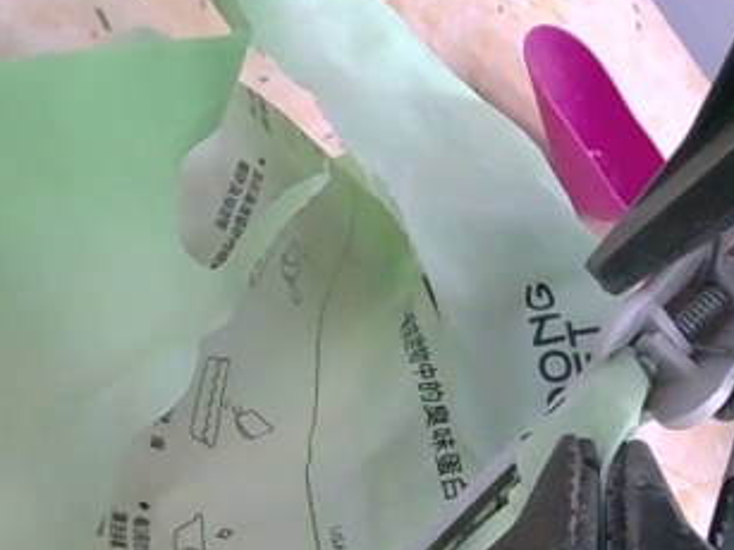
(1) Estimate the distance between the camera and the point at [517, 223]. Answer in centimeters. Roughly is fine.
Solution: Around 21 centimetres.
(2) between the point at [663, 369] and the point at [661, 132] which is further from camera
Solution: It's the point at [661, 132].
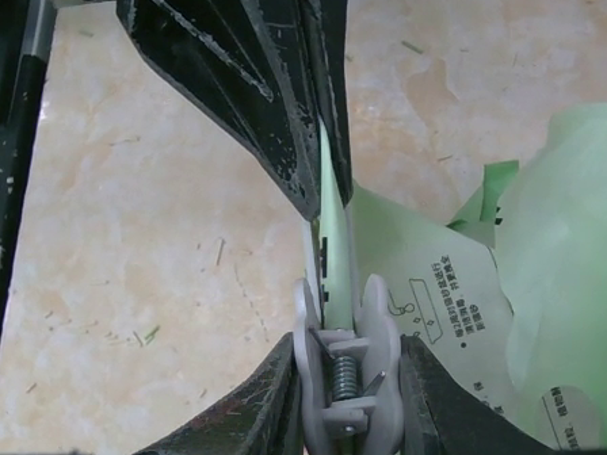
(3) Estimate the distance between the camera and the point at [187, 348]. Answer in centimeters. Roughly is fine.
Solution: Around 34 centimetres.
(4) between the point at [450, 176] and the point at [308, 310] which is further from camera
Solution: It's the point at [450, 176].
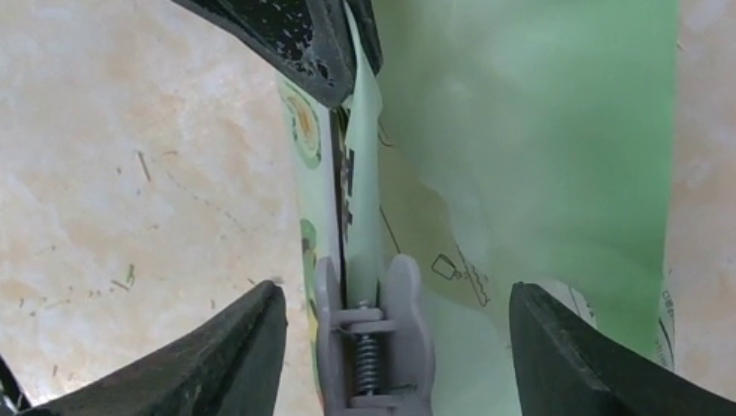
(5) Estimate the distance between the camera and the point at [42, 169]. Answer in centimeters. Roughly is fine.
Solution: Around 34 centimetres.
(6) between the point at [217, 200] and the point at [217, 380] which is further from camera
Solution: It's the point at [217, 200].
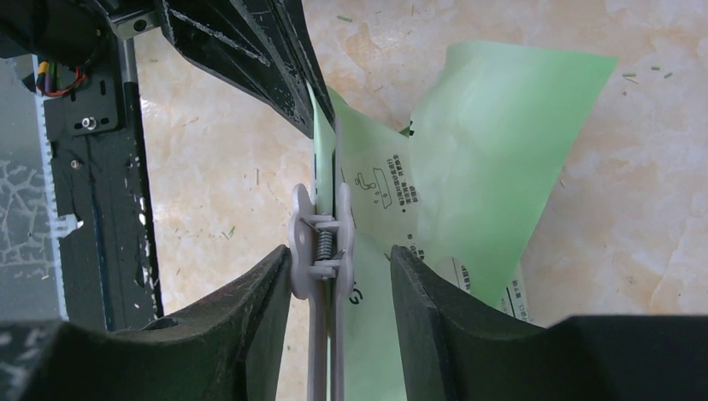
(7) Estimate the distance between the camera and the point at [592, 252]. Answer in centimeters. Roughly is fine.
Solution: Around 29 centimetres.
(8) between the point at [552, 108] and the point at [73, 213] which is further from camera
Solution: It's the point at [73, 213].
